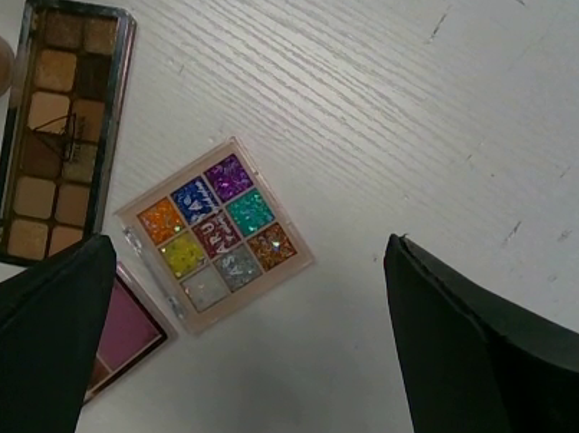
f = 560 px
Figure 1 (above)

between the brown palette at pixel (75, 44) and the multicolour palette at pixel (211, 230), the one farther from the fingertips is the brown palette.
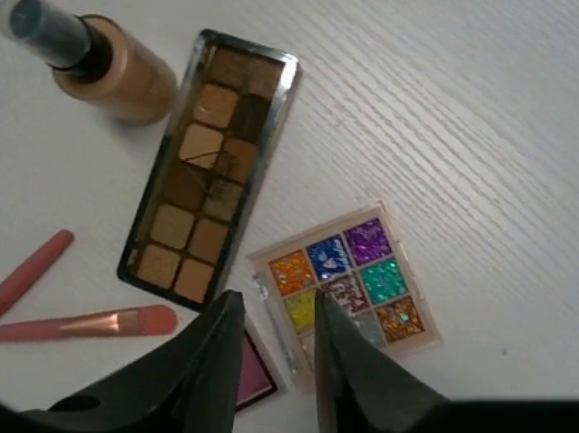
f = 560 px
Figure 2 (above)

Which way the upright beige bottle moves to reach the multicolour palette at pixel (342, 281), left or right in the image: right.
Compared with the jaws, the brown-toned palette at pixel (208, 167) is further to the left in the image.
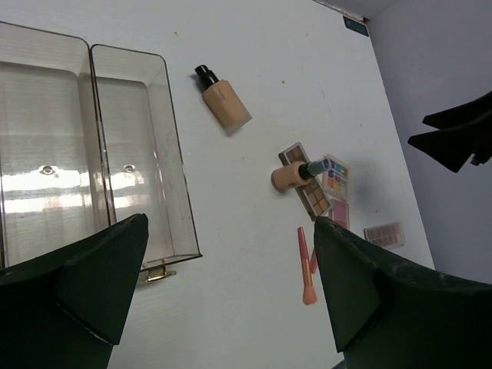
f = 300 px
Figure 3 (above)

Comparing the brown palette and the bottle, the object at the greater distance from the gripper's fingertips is the brown palette.
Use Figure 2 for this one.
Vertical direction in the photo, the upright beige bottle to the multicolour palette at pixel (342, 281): down.
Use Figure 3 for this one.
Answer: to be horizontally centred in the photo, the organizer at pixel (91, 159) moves right.
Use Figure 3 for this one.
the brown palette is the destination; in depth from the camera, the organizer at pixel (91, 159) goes farther
